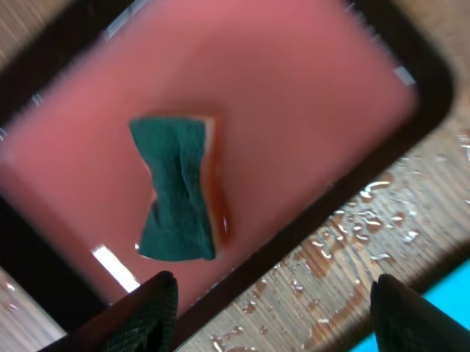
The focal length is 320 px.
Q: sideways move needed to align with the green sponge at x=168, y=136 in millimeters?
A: Looks like 61 millimeters to the left.
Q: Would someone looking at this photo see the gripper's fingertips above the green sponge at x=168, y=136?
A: No.
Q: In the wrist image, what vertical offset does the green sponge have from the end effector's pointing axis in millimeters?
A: Just 12 millimeters up.
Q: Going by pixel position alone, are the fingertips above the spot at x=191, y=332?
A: Yes.
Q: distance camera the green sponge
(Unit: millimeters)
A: The camera is 184 millimeters from the green sponge.
